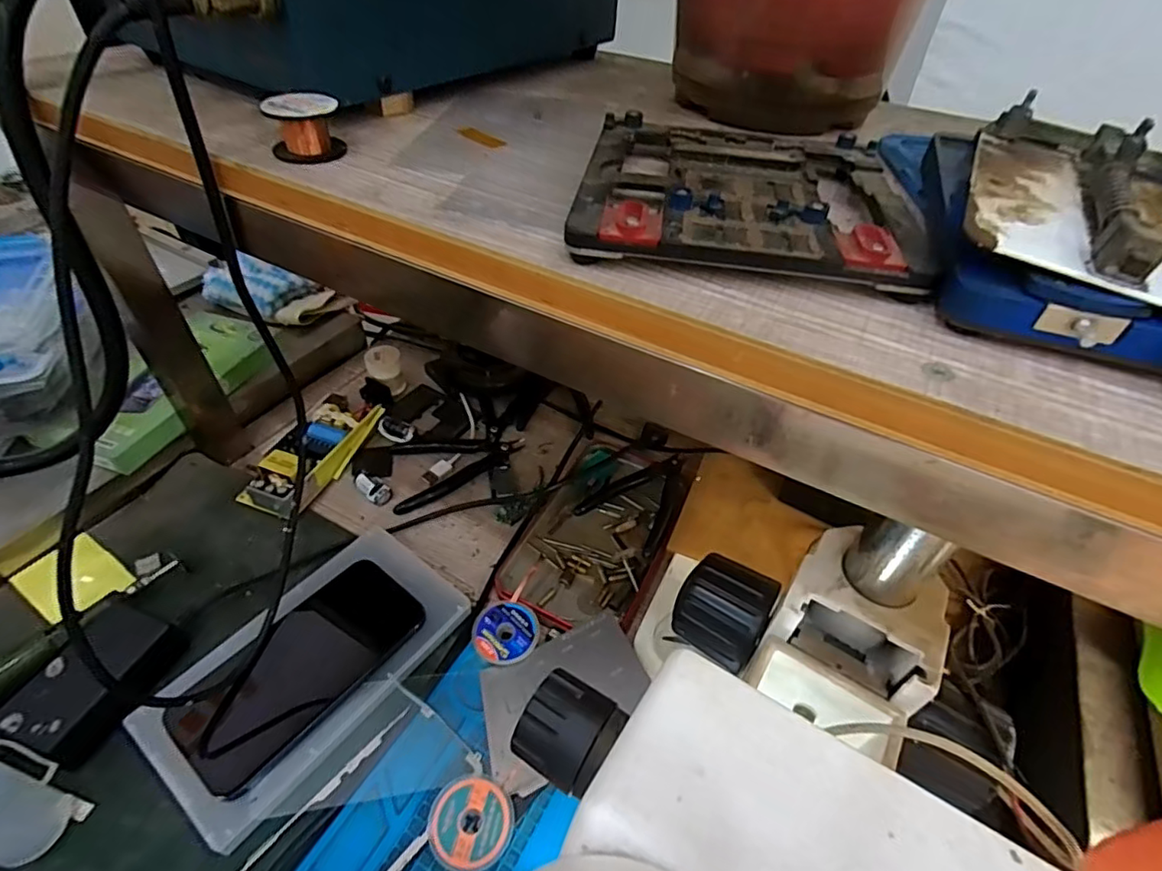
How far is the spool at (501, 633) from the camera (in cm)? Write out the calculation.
Endpoints: (472, 634), (539, 634)
Real size ~ 4.7 cm
Apparent size = 539 - 472 = 67 px
Focal length ~ 570 px
Depth = focal length * real size / apparent size = 570 * 4.7 / 67 = 40.0 cm
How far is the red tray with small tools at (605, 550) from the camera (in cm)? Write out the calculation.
Endpoints: (653, 453), (545, 625)
Real size ~ 16.8 cm
Apparent size = sqrt((653 - 545)**2 + (625 - 453)**2) = 203 px
Depth = focal length * real size / apparent size = 570 * 16.8 / 203 = 47.2 cm
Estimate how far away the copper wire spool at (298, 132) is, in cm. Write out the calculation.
Endpoints: (259, 106), (339, 105)
Real size ~ 3.4 cm
Apparent size = sqrt((339 - 259)**2 + (106 - 105)**2) = 80 px
Depth = focal length * real size / apparent size = 570 * 3.4 / 80 = 24.2 cm
